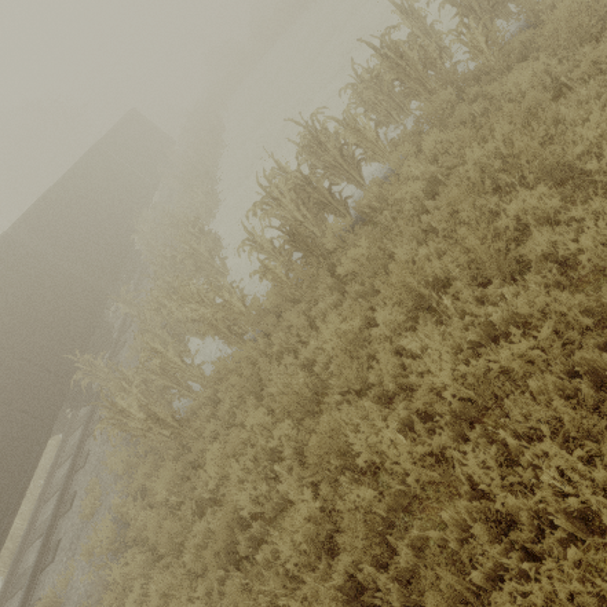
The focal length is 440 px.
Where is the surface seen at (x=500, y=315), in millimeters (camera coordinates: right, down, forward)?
(1943, 97, 4727)

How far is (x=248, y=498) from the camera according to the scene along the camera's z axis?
575cm

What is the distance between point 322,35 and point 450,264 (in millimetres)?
21727

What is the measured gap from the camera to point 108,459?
9.53 m

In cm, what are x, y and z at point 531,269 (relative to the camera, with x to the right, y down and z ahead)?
(221, -36, 460)

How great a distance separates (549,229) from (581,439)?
2.12 metres

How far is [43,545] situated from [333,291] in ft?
26.2

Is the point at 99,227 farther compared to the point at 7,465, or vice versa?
the point at 99,227

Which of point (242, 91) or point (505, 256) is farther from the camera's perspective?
point (242, 91)

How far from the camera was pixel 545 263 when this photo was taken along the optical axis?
4.72m

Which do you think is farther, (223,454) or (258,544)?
(223,454)

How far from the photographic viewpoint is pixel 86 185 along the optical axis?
17321mm

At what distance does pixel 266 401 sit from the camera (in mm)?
6937

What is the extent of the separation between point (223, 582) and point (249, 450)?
1.54 meters

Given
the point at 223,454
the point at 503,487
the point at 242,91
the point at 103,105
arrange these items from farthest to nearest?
the point at 103,105
the point at 242,91
the point at 223,454
the point at 503,487

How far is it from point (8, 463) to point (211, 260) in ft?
21.2

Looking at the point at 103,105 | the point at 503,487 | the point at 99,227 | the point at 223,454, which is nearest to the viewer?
the point at 503,487

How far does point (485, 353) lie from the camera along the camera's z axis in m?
4.72

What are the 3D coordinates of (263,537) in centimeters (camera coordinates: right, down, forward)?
(-54, 289, 576)

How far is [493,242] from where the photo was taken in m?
5.19

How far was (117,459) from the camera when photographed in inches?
351

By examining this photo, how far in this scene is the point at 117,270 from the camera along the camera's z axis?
1525 cm
